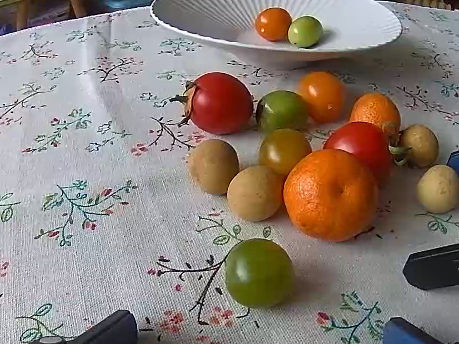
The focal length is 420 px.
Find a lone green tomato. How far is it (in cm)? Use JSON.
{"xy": [259, 272], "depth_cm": 15.3}
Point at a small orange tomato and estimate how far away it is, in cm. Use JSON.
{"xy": [273, 23], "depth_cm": 32.3}
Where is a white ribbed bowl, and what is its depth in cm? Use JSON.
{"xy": [217, 5], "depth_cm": 35.4}
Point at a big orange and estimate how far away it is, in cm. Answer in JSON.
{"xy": [331, 195], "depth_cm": 16.9}
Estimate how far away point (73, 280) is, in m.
0.16
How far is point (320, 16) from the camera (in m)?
0.36
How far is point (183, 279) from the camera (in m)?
0.17
